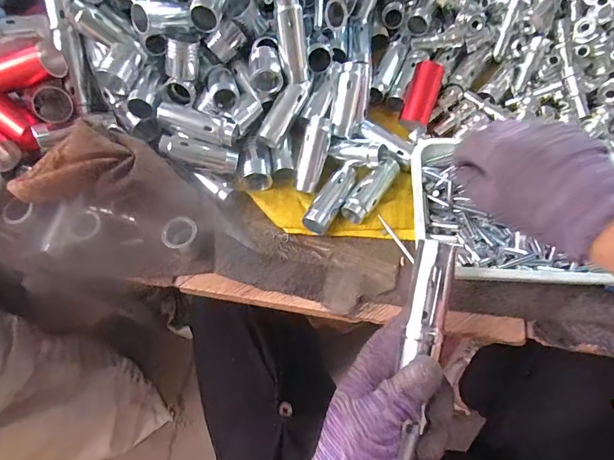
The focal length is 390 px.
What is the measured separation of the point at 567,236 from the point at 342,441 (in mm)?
189

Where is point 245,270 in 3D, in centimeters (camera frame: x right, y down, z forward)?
(-5.4, 3.5, 34.3)

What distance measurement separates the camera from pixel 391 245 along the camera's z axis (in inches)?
13.92

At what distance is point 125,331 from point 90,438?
7.82 inches

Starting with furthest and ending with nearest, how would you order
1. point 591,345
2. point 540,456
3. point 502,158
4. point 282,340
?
point 540,456, point 282,340, point 591,345, point 502,158

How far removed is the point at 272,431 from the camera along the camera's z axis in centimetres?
39.0

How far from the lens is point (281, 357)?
16.78 inches

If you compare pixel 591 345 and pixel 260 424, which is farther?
pixel 260 424

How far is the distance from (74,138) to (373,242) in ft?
0.890

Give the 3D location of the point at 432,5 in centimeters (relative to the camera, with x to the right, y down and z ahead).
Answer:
(13.9, -24.9, 43.5)

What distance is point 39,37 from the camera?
0.362m

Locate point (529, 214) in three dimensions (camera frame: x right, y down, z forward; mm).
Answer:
(145, -10, 256)

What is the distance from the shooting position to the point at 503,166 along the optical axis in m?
0.260

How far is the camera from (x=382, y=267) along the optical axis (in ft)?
1.131

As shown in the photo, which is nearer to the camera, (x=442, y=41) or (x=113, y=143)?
(x=113, y=143)

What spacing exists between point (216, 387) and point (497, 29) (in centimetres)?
48.2

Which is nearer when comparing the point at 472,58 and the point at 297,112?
the point at 297,112

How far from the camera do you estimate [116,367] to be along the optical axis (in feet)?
2.533

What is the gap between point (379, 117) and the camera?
0.419 metres

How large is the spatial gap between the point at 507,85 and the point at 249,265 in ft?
1.078

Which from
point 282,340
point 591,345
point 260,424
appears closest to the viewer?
point 591,345

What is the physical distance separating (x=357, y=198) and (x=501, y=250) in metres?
0.125

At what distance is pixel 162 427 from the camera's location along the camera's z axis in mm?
833
